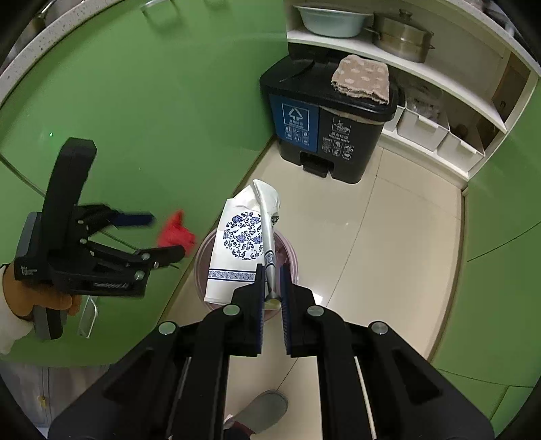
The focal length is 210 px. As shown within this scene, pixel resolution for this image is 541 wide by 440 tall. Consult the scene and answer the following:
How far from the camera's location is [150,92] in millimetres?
281

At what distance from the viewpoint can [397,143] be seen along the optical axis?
29.81 inches

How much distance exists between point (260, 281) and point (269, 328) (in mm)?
570

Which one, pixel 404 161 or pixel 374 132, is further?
pixel 404 161

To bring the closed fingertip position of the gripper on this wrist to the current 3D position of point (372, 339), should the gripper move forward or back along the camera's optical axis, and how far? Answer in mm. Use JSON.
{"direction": "back", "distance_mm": 71}

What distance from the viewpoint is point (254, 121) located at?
64.9 cm

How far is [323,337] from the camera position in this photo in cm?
6.2

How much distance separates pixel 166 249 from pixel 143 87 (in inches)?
11.87

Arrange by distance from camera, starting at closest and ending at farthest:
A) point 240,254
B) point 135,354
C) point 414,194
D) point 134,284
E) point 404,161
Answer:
point 135,354 < point 134,284 < point 240,254 < point 414,194 < point 404,161

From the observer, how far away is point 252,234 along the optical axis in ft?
0.549

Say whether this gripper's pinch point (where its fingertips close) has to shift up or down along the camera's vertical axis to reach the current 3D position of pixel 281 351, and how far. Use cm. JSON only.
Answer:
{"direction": "down", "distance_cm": 37.2}

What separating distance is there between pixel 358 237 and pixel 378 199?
0.596 feet

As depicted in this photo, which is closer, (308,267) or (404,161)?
(308,267)

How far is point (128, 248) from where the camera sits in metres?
0.388

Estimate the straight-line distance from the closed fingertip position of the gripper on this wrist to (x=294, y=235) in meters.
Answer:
0.582

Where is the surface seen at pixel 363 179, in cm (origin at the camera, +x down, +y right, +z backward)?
(-15.8, 37.0, -76.3)

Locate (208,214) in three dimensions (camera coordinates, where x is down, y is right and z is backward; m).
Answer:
(-0.017, -0.199, -0.651)

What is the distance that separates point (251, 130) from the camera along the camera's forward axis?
0.660 metres

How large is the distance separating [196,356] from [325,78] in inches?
25.45

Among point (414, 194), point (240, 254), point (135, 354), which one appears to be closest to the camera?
point (135, 354)

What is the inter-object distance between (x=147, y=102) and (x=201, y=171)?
0.265 m

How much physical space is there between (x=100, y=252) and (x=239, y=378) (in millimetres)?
630

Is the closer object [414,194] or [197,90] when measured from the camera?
[197,90]

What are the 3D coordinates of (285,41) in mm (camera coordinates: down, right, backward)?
(-640, 55, -549)

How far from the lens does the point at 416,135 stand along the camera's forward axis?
2.176 feet

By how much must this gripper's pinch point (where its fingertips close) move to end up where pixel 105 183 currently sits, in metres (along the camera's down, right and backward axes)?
(-0.100, -0.295, -0.154)

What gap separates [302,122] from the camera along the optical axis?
23.50 inches
